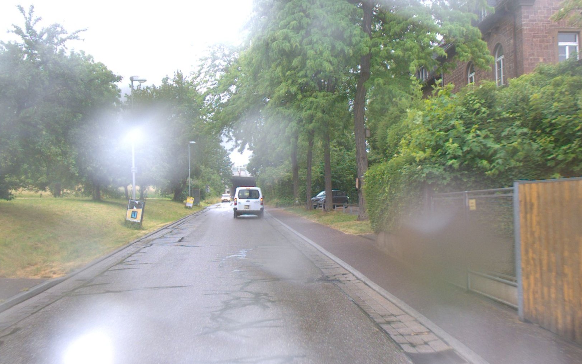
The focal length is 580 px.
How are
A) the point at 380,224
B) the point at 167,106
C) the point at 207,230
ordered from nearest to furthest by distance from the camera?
the point at 380,224 < the point at 207,230 < the point at 167,106

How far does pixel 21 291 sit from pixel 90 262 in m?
4.07

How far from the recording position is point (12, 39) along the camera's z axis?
1680 cm

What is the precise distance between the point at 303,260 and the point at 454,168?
4.26m

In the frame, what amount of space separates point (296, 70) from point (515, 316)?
80.9 ft

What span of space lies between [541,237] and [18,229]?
13959 mm

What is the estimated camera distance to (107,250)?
16322mm

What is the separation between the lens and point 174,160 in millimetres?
60694

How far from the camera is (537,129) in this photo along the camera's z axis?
425 inches

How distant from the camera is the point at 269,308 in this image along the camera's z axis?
7746 mm

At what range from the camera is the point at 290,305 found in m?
7.91

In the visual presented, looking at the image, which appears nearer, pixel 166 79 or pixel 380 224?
pixel 380 224

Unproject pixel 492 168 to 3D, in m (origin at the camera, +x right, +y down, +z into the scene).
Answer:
(3.59, -0.23, 10.29)

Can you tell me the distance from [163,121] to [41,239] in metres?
46.9

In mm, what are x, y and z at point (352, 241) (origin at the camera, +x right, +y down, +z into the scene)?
(1748, 1614, 16548)

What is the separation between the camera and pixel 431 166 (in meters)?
10.4

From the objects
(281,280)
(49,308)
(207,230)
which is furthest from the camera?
(207,230)

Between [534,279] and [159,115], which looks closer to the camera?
[534,279]

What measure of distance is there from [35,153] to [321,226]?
36.6 feet

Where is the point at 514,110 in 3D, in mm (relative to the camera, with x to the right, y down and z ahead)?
(4282, -1298, 11096)

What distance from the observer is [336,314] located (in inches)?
291

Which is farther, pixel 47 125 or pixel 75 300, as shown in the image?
pixel 47 125

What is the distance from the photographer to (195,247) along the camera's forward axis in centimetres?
1618
